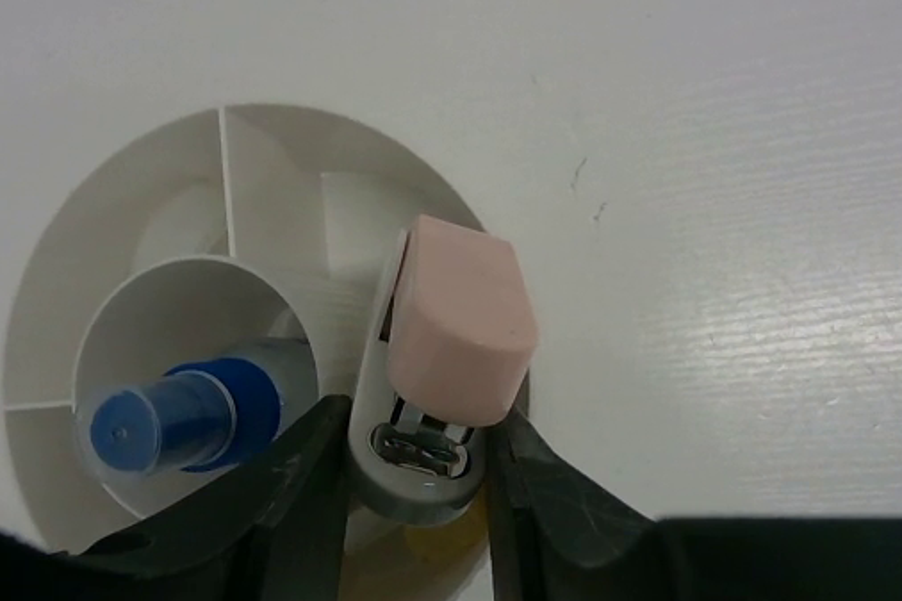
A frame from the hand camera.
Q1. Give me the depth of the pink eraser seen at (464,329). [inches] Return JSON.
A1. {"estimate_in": 4.3}

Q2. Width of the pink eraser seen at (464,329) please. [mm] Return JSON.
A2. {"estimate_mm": 24}

